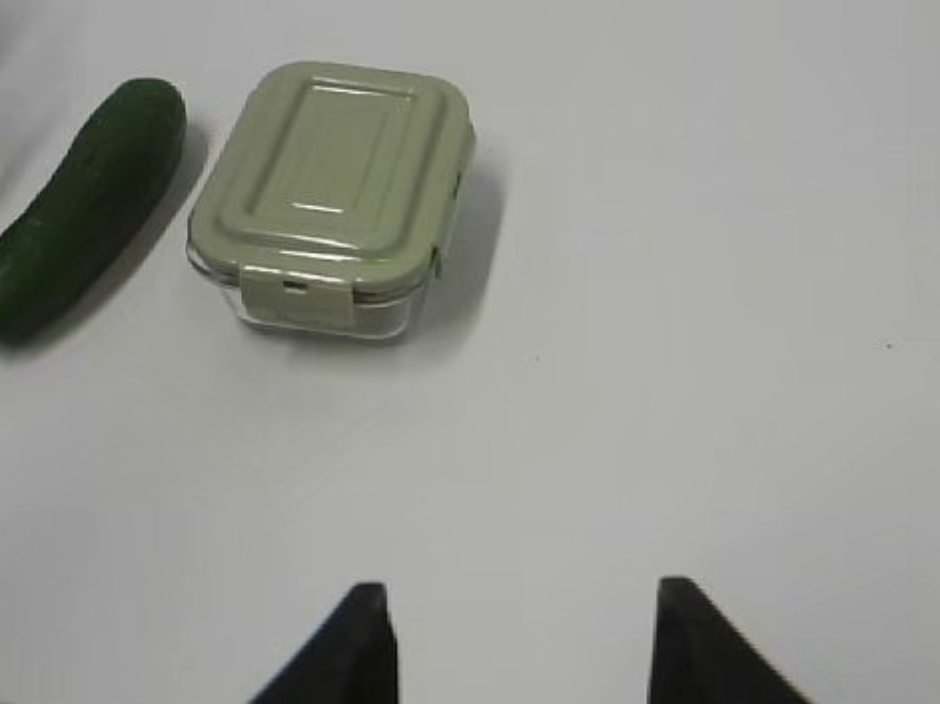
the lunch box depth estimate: 41.5 centimeters
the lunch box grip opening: 10.6 centimeters
